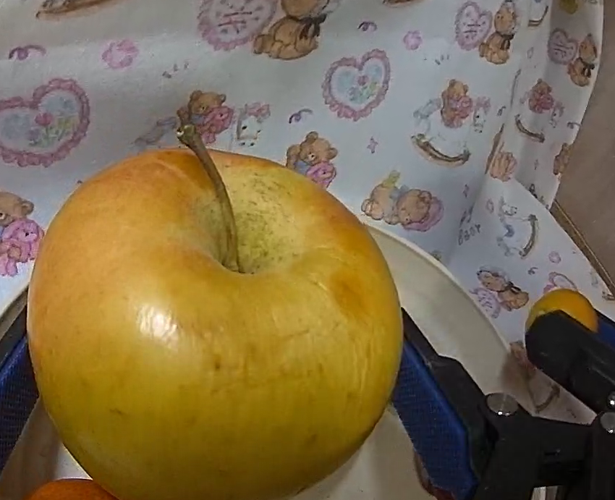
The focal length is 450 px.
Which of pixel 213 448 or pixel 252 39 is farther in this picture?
pixel 252 39

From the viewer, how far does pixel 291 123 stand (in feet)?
0.590

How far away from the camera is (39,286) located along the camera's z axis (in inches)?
2.93

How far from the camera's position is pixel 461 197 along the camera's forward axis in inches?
9.54

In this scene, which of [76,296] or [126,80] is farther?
[126,80]

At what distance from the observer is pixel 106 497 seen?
8.7 centimetres

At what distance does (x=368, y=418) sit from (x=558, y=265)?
25.2cm

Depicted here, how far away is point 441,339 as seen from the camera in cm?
17.6

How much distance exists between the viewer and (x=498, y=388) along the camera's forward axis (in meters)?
0.163

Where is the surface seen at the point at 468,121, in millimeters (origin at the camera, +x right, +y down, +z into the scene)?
(89, -65, 221)

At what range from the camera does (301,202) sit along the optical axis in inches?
3.80

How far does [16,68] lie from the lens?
0.097 metres

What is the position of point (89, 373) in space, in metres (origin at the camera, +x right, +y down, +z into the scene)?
(-0.035, 0.022, 0.067)

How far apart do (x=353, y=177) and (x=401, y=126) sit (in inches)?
1.35

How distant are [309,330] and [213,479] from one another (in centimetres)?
3.2

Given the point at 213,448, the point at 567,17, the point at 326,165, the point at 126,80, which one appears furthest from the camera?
the point at 567,17

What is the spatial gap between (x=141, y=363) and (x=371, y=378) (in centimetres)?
4.3

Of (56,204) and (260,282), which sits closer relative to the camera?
(260,282)

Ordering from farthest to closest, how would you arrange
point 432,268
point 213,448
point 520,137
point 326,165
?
1. point 520,137
2. point 326,165
3. point 432,268
4. point 213,448

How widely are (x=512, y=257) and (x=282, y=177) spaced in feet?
0.757

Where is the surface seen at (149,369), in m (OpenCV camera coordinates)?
(-0.024, 0.020, 0.066)

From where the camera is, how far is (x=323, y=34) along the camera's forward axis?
156mm

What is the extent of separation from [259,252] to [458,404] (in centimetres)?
5.2
